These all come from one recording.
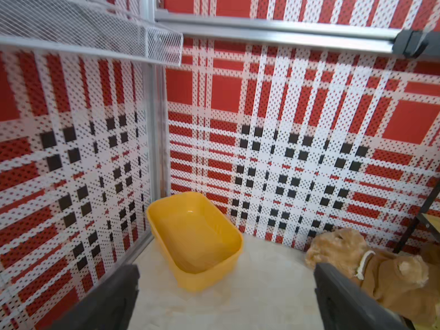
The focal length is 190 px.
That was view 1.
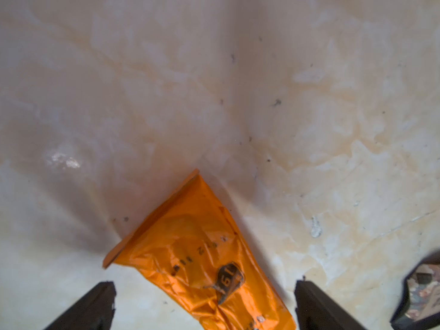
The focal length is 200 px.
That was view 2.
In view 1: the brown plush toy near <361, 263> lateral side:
Right
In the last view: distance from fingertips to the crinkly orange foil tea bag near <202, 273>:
1 cm
